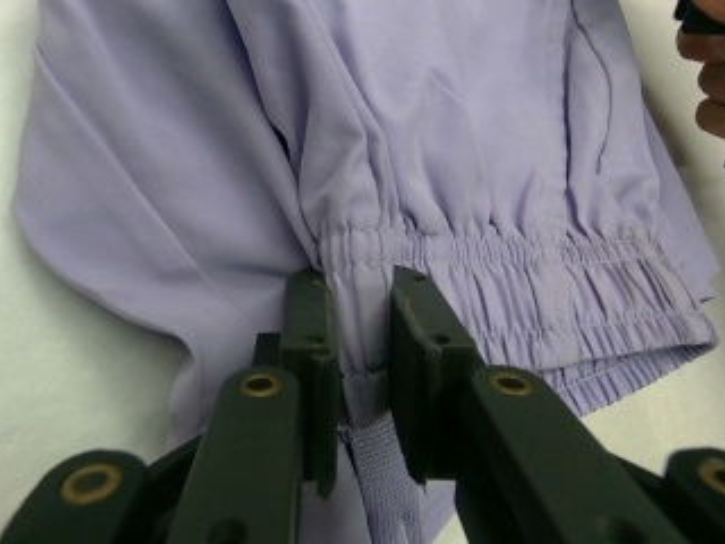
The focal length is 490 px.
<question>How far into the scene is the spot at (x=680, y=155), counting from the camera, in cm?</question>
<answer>~26.6 cm</answer>
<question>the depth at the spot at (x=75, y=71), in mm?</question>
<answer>~78 mm</answer>
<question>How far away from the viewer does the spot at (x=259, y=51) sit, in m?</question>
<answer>~0.087 m</answer>
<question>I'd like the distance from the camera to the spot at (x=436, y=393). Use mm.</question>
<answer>~76 mm</answer>
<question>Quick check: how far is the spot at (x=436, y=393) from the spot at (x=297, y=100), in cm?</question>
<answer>~5.8 cm</answer>
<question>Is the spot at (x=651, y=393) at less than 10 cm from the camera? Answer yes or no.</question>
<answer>no</answer>
